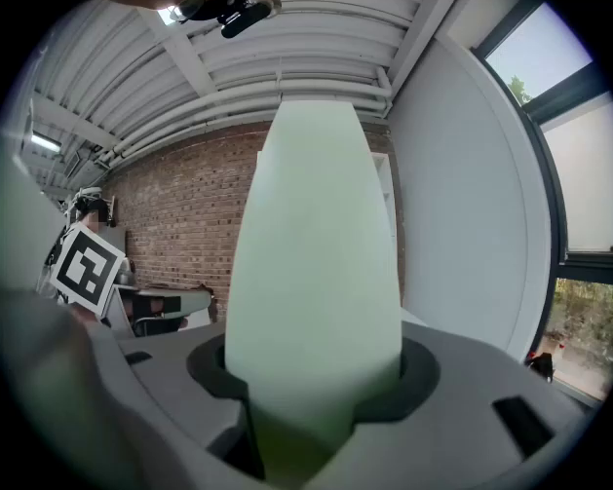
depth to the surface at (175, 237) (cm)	127.7
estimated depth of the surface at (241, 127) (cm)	128.3
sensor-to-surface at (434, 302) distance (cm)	92.1
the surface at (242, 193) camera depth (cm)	128.3
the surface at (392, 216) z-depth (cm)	99.1
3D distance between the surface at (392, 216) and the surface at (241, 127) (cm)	175.9
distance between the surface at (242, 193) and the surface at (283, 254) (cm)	144.2
